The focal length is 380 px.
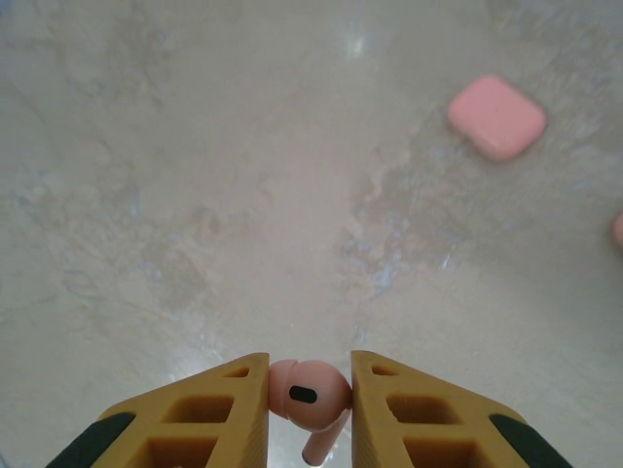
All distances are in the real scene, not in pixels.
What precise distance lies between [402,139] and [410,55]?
0.07 m

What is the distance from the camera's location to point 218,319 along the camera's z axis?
29.0 centimetres

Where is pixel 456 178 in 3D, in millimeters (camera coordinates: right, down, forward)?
(103, -39, 272)

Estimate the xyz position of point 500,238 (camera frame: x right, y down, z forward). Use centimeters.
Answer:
(12.7, 0.4, 25.5)

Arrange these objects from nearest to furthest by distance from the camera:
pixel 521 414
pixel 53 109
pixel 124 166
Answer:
1. pixel 521 414
2. pixel 124 166
3. pixel 53 109

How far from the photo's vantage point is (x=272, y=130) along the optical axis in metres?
0.32

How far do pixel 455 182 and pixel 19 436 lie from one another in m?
0.40

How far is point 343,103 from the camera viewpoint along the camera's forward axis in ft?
1.02

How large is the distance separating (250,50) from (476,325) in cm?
29.7

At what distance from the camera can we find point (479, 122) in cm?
26.0

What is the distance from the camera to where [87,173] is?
1.174 ft

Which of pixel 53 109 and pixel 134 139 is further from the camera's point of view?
pixel 53 109

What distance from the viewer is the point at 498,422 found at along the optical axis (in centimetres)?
6.1

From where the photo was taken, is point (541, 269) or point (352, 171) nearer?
point (541, 269)

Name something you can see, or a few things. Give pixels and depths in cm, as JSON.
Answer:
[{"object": "stem", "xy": [326, 444], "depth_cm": 10.1}]

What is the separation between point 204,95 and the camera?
0.35 metres

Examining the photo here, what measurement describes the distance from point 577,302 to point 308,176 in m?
0.20

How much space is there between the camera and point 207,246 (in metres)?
0.31
